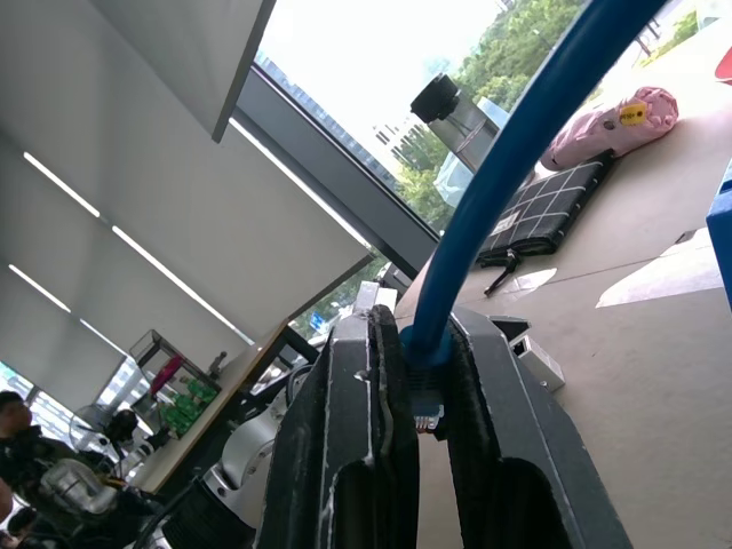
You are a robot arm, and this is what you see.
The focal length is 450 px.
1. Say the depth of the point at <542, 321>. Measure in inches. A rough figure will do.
15 inches
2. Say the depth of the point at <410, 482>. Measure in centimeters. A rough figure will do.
6 centimeters
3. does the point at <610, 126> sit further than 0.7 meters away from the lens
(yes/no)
No
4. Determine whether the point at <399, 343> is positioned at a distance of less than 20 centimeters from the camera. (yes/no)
Yes
